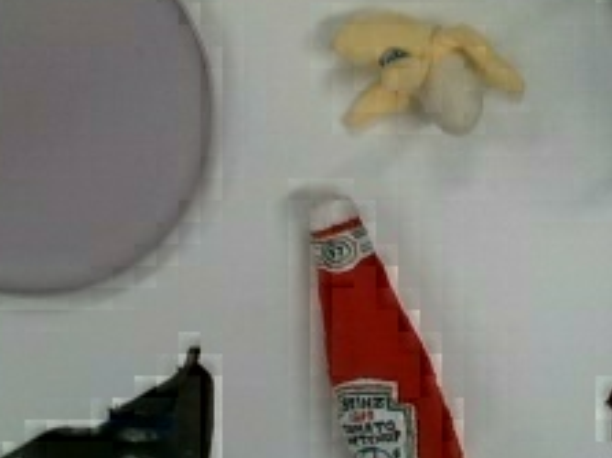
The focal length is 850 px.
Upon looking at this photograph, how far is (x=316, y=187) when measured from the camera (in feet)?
1.88

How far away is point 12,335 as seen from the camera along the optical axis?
0.56 m

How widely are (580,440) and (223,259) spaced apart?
270mm

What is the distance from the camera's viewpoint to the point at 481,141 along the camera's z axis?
58.2 cm

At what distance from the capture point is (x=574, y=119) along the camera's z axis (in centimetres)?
58.7

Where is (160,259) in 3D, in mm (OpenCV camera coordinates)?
(-99, 20, 563)

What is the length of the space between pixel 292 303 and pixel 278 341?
0.03 m

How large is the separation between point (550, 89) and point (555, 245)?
10.6 cm

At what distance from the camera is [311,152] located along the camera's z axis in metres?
0.57

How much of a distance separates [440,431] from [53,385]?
0.847 feet

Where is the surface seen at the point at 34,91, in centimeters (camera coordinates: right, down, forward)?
(-17.6, -8.9, 53.5)

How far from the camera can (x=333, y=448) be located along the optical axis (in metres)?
0.57

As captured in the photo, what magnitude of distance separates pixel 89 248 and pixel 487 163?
273 millimetres

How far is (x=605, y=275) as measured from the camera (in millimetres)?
590

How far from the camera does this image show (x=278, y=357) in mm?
568

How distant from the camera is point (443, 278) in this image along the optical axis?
1.904 ft

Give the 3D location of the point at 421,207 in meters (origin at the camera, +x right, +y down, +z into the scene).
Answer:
(0.078, -0.015, 0.579)

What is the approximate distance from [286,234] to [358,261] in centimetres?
5.4
